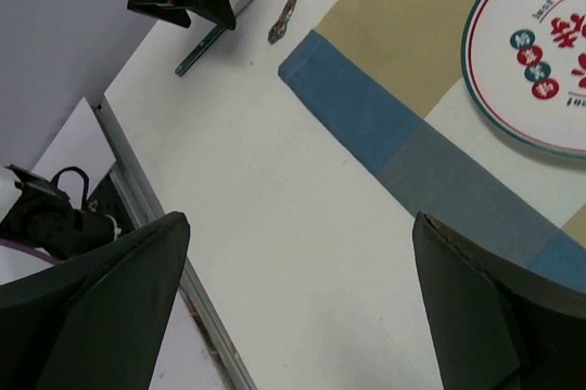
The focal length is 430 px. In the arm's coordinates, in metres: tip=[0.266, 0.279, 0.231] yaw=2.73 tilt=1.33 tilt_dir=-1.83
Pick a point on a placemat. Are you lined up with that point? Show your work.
Placemat: pixel (374, 72)
Spot straight below the gripper: (457, 292)
Error right in the picture ~ -0.053 m
Error up in the picture ~ 0.211 m
Picture right, in the arm's axes = (cos(yaw), sin(yaw)) = (cos(2.73), sin(2.73)) = (-0.916, 0.400)
Picture up, in the arm's axes = (-sin(yaw), cos(yaw)) = (-0.400, -0.916)
Move = error right * picture right + error up * picture up = -0.053 * (-0.916, 0.400) + 0.211 * (-0.400, -0.916) = (-0.036, -0.214) m
Goal = tip + move = (0.266, 0.279) + (-0.036, -0.214) = (0.230, 0.065) m
Length of the move = sqrt((-0.036)**2 + (-0.214)**2) = 0.217 m
Lined up (within 0.02 m)? 0.217 >= 0.02, so no
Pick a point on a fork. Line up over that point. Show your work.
Fork: pixel (278, 36)
Spot straight below the gripper: (457, 292)
Error right in the picture ~ -0.174 m
Error up in the picture ~ 0.307 m
Picture right, in the arm's axes = (cos(yaw), sin(yaw)) = (cos(2.73), sin(2.73)) = (-0.916, 0.400)
Picture up, in the arm's axes = (-sin(yaw), cos(yaw)) = (-0.400, -0.916)
Move = error right * picture right + error up * picture up = -0.174 * (-0.916, 0.400) + 0.307 * (-0.400, -0.916) = (0.037, -0.351) m
Goal = tip + move = (0.266, 0.279) + (0.037, -0.351) = (0.303, -0.072) m
Length of the move = sqrt(0.037**2 + (-0.351)**2) = 0.353 m
Lined up to begin with (within 0.02 m)? 0.353 >= 0.02, so no
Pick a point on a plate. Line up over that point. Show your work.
Plate: pixel (562, 54)
Spot straight below the gripper: (457, 292)
Error right in the picture ~ 0.102 m
Error up in the picture ~ 0.170 m
Picture right, in the arm's axes = (cos(yaw), sin(yaw)) = (cos(2.73), sin(2.73)) = (-0.916, 0.400)
Picture up, in the arm's axes = (-sin(yaw), cos(yaw)) = (-0.400, -0.916)
Move = error right * picture right + error up * picture up = 0.102 * (-0.916, 0.400) + 0.170 * (-0.400, -0.916) = (-0.161, -0.115) m
Goal = tip + move = (0.266, 0.279) + (-0.161, -0.115) = (0.105, 0.164) m
Length of the move = sqrt((-0.161)**2 + (-0.115)**2) = 0.198 m
Lined up to begin with (within 0.02 m)? 0.198 >= 0.02, so no
